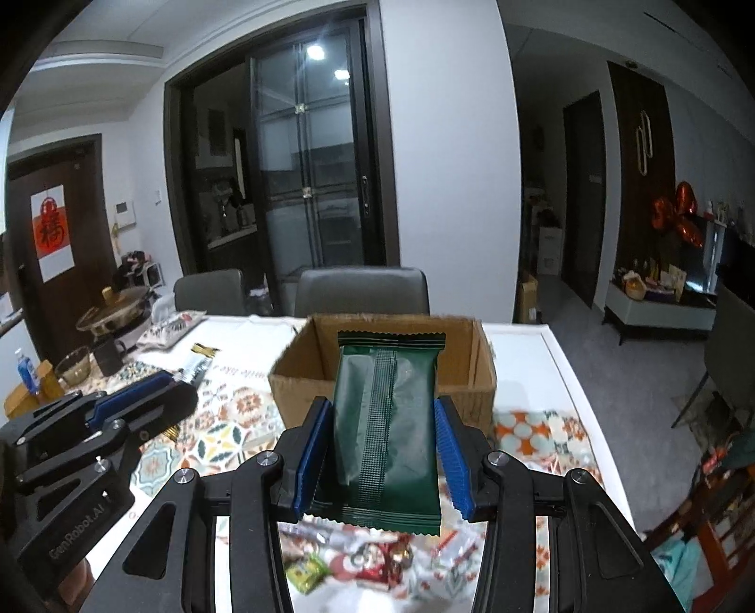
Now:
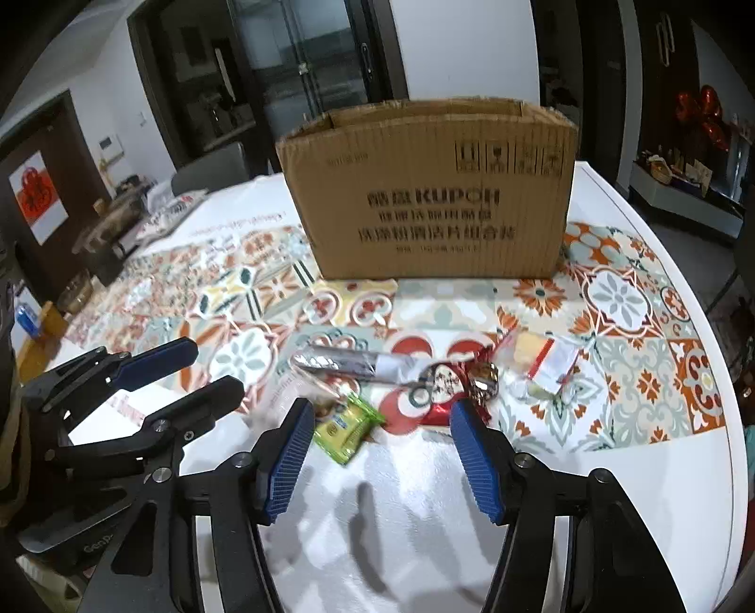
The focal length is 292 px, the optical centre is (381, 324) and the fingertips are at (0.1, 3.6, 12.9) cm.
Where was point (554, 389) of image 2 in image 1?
[450, 565]
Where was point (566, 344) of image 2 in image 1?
[467, 535]
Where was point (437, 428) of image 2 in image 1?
[366, 581]
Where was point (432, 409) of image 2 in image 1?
[364, 570]
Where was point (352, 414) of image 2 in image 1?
[311, 566]
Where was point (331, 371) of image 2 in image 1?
[300, 535]
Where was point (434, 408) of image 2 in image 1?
[365, 570]
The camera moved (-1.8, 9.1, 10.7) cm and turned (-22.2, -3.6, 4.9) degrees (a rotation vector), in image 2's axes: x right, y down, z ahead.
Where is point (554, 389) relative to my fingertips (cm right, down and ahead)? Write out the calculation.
Match in image 1: (450, 565)
Lens distortion: significant, but it mostly cancels in the depth
Without the rotation = (450, 565) rotated by (22.2, 3.6, -4.9) degrees = (467, 412)
Disparity in x = 467 - 554 = -87 px
Pixels from centre = 467 - 381 = 86 px
Depth = (focal length × move right - pixels from centre × move ahead) / disparity = (292 × (-1.8) - 86 × 10.7) / (-87) = (-525.6 - 920.2) / (-87) = -1445.8 / (-87) = 16.6 cm
Right of the camera ≈ 11.4 cm
Down from the camera ≈ 4.3 cm
Offset = (right, down, depth) - fingertips = (11.4, 4.3, 16.6) - (0.1, 3.6, 12.9) = (11.3, 0.7, 3.7) cm
Is that point where the fingertips would close? no
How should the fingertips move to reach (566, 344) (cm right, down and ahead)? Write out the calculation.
Match in image 1: (467, 535)
Lens distortion: significant, but it mostly cancels in the depth
Without the rotation = (467, 535) rotated by (22.2, 3.6, -4.9) degrees = (482, 390)
Disparity in x = 482 - 566 = -84 px
Pixels from centre = 482 - 381 = 101 px
Depth = (focal length × move right - pixels from centre × move ahead) / disparity = (292 × (-1.8) - 101 × 10.7) / (-84) = (-525.6 - 1080.7) / (-84) = -1606.3 / (-84) = 19.1 cm
Right of the camera ≈ 14.2 cm
Down from the camera ≈ 1.5 cm
Offset = (right, down, depth) - fingertips = (14.2, 1.5, 19.1) - (0.1, 3.6, 12.9) = (14.1, -2.1, 6.2) cm
Is that point where the fingertips would close? no
